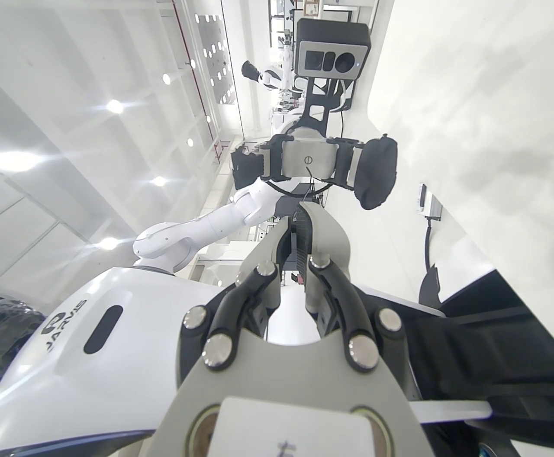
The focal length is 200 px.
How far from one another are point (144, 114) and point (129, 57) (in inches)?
42.93

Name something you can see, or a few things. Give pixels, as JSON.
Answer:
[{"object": "thin black zip tie", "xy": [309, 189]}]

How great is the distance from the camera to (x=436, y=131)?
0.291 metres

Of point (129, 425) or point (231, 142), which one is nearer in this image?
point (129, 425)

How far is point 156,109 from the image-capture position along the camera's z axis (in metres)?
4.760

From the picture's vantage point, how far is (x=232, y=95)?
253.24 inches

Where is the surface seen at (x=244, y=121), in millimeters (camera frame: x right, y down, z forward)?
(-1737, -3260, 6821)

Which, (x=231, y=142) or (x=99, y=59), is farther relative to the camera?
(x=231, y=142)

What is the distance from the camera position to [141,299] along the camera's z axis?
35.4 centimetres

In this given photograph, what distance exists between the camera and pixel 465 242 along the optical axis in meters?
0.585

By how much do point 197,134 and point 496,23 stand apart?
23.575ft

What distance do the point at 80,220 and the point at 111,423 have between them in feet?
17.425

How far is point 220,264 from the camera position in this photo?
595.1 cm

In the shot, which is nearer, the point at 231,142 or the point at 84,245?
the point at 84,245

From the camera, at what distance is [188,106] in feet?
18.377

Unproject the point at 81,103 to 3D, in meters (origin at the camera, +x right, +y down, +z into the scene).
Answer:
(-3.841, -1.993, 3.487)

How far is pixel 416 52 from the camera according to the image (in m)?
0.343

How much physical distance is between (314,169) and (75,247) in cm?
550.7
